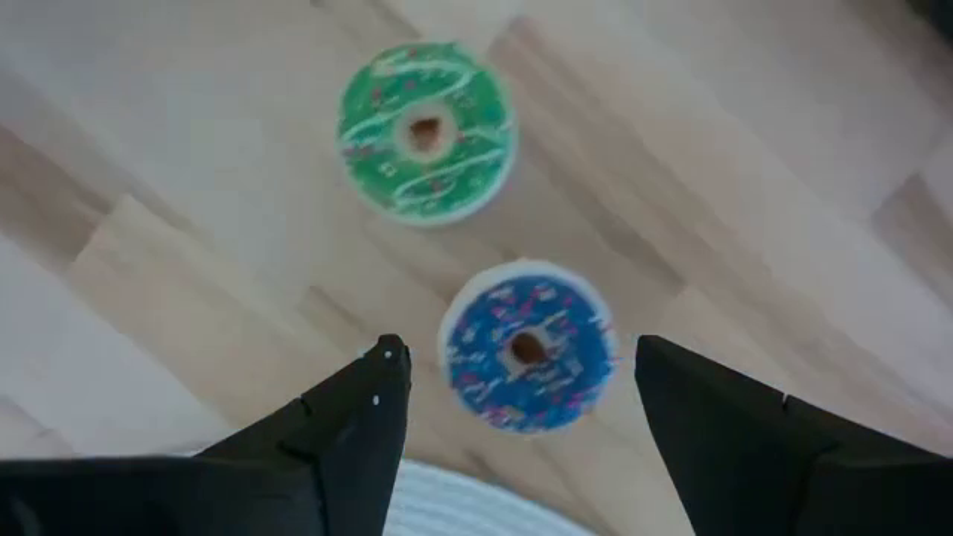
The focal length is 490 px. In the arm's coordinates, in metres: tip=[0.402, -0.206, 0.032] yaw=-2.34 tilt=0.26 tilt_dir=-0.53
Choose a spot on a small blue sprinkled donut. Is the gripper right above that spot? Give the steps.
Small blue sprinkled donut: at (524, 346)
Spot straight below the gripper: (521, 331)
Gap right in the picture ≈ 0.001 m
Gap up in the picture ≈ -0.005 m
Picture right, in the arm's axes = (cos(yaw), sin(yaw)) = (cos(-2.34), sin(-2.34)) = (-0.696, -0.718)
Picture up, in the arm's axes = (-sin(yaw), cos(yaw)) = (0.718, -0.696)
Move = gap right × picture right + gap up × picture up = 0.001 × (-0.696, -0.718) + (-0.005) × (0.718, -0.696) = (-0.004, 0.003) m
Goal = tip + move = (0.402, -0.206) + (-0.004, 0.003) = (0.398, -0.203) m
Distance to move = √((-0.004)² + 0.003²) = 0.005 m
Lined up (within 0.02 m)? 0.005 < 0.02, so yes
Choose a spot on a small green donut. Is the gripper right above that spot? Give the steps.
Small green donut: at (428, 136)
Spot straight below the gripper: (521, 331)
Gap right in the picture ≈ -0.026 m
Gap up in the picture ≈ 0.051 m
Picture right, in the arm's axes = (cos(yaw), sin(yaw)) = (cos(-2.34), sin(-2.34)) = (-0.696, -0.718)
Picture up, in the arm's axes = (-sin(yaw), cos(yaw)) = (0.718, -0.696)
Move = gap right × picture right + gap up × picture up = -0.026 × (-0.696, -0.718) + 0.051 × (0.718, -0.696) = (0.055, -0.017) m
Goal = tip + move = (0.402, -0.206) + (0.055, -0.017) = (0.457, -0.223) m
Distance to move = √(0.055² + (-0.017)²) = 0.058 m
Lined up (within 0.02 m)? 0.058 ≥ 0.02, so no
